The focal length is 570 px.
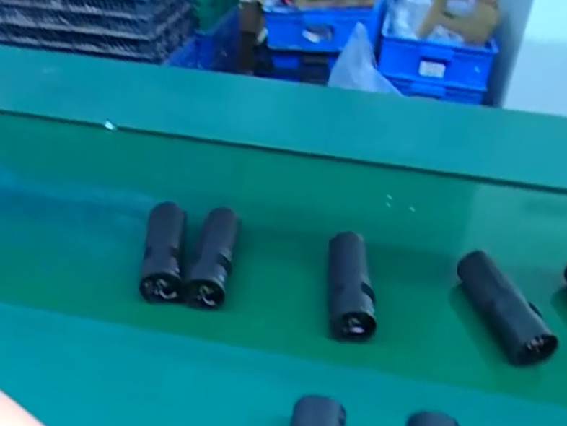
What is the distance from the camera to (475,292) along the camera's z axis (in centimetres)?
78.1

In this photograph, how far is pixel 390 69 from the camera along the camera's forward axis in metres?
2.304

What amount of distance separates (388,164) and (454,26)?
1.397 meters

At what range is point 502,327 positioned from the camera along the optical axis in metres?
0.752

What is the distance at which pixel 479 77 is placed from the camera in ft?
8.101

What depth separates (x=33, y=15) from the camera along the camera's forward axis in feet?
6.082

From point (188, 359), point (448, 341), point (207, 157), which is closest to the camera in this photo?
point (188, 359)

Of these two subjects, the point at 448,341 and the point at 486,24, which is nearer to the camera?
the point at 448,341

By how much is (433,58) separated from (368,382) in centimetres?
191.2

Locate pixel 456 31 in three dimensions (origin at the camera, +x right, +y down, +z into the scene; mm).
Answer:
(688, -720, 2277)

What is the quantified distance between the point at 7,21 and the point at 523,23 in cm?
187.4

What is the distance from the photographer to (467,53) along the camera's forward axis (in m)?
2.321

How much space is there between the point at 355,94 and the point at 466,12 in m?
1.148

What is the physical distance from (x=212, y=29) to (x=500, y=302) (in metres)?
2.141

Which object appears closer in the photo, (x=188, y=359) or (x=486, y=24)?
(x=188, y=359)

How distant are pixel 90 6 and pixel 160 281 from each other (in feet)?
4.441

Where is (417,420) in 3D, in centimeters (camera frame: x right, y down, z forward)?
(13.3, 20.7, 57.2)

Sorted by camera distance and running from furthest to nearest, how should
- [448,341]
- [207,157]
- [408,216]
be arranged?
[207,157] > [408,216] > [448,341]

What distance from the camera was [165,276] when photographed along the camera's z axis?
743 mm

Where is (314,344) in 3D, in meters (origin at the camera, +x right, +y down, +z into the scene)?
(0.039, 0.162, 0.709)

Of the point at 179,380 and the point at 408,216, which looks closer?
the point at 179,380

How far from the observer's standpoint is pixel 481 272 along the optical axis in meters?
0.779

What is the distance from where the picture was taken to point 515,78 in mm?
2259
